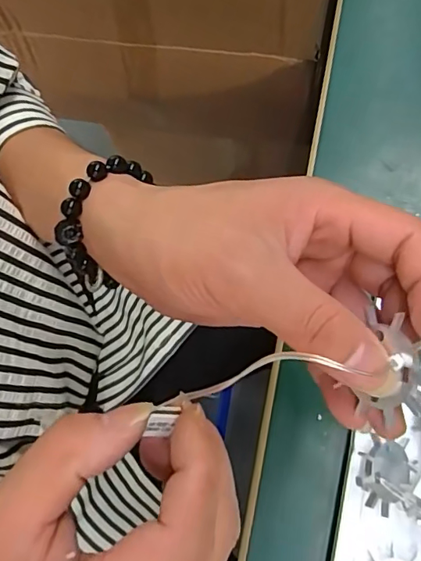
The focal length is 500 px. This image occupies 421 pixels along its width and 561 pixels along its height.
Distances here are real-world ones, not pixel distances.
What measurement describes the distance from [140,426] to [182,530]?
0.037 meters

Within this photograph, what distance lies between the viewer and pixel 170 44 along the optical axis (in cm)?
56.4

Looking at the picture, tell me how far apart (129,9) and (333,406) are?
503 mm

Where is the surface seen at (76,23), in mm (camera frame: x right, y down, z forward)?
(-157, -307, 564)

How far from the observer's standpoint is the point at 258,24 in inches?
20.21

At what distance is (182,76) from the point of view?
0.605 metres

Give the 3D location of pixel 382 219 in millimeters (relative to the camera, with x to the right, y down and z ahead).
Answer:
(66, -24, 185)

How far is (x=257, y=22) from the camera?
20.17 inches

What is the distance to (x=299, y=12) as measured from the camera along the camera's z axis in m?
0.486

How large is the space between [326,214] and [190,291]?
6.0 cm

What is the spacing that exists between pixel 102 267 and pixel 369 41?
11.76 inches

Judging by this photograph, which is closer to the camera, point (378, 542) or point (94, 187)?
point (94, 187)

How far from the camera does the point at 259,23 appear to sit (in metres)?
0.512

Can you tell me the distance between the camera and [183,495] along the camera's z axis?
17.7cm

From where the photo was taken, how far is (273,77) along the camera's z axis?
577mm

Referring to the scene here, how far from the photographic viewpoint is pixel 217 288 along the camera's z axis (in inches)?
6.93

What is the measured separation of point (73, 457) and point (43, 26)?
55.6cm

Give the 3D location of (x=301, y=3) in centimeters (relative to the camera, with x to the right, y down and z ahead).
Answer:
(9.5, -28.7, 47.3)
